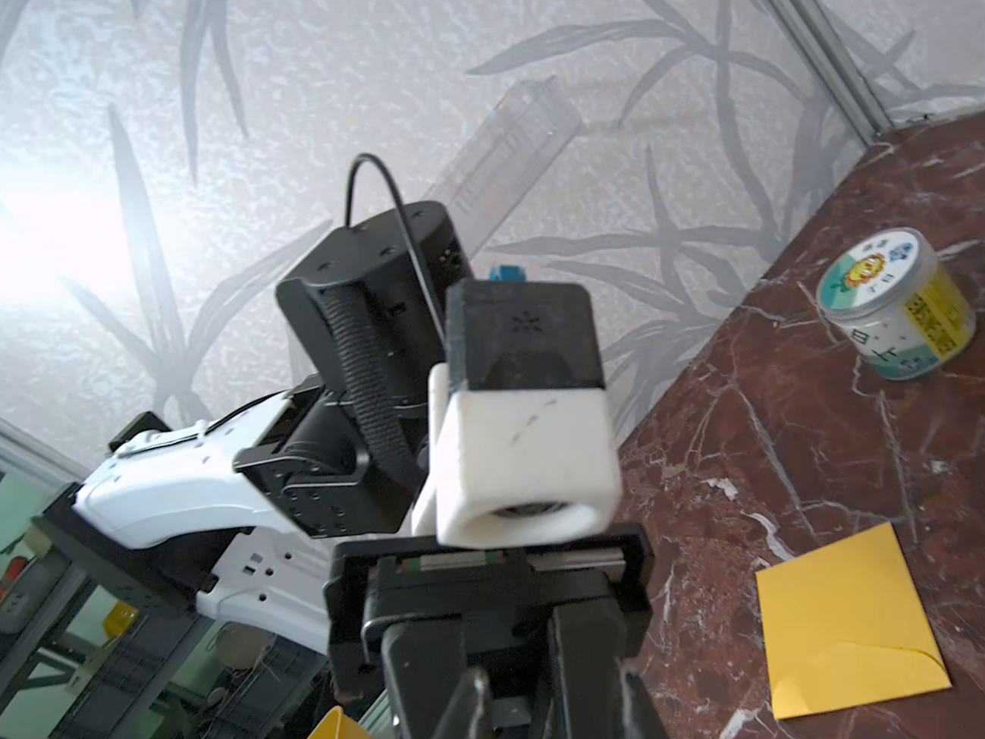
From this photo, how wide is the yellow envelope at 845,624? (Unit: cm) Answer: Approximately 10.7 centimeters
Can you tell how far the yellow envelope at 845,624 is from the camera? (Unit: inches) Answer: Approximately 13.8 inches
